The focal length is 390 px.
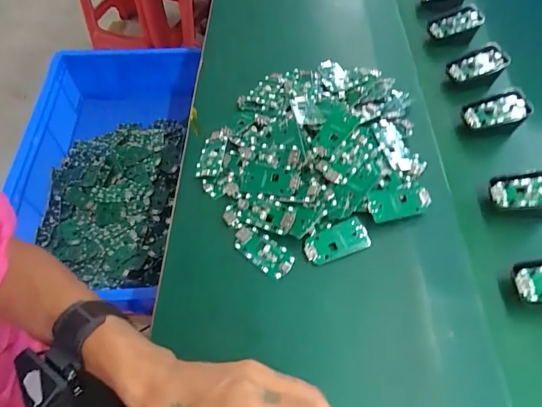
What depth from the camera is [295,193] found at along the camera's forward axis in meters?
0.40

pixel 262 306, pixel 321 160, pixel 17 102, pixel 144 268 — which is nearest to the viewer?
pixel 262 306

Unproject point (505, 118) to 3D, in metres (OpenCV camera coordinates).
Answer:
(0.271, -0.099, 0.455)

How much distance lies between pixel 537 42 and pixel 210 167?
70.8 cm

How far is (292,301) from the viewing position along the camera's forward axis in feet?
1.21

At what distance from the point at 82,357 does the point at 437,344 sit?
0.984 ft

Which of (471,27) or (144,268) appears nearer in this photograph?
(471,27)

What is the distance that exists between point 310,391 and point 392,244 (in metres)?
0.17

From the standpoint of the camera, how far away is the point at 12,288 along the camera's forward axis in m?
0.35

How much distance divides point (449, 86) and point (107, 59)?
841mm

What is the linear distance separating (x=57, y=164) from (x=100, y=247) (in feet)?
0.81

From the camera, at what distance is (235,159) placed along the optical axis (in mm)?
447

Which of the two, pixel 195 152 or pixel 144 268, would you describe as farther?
pixel 144 268

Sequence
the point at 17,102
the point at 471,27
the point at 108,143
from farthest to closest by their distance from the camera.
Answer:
the point at 17,102, the point at 108,143, the point at 471,27

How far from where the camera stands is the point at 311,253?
0.38 metres

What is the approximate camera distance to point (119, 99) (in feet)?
3.34

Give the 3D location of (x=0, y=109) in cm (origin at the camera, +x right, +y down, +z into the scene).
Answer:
(-118.1, -40.9, 172.0)

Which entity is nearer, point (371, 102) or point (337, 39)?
point (371, 102)

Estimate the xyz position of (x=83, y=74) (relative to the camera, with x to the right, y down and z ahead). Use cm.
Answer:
(-48.3, -33.0, 101.3)

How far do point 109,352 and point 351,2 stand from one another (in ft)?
2.45

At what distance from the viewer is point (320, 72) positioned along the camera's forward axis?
20.27 inches

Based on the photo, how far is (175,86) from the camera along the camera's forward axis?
1.11 metres

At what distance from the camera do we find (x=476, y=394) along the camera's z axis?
343 millimetres
